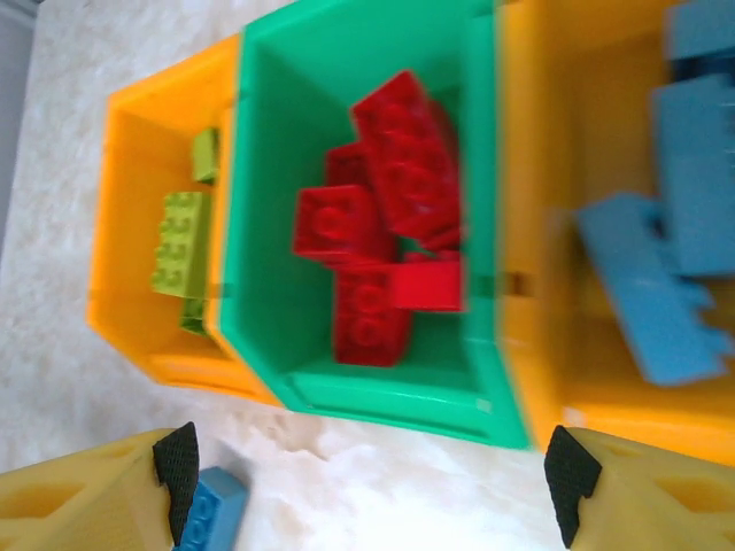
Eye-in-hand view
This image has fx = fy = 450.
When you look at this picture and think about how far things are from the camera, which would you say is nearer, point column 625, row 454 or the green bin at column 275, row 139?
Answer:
point column 625, row 454
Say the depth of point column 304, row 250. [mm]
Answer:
210
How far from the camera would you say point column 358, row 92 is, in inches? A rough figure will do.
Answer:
9
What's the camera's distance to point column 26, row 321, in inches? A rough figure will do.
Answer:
19
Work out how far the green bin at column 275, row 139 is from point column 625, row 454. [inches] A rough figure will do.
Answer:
7
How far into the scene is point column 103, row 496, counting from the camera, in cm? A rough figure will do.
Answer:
7
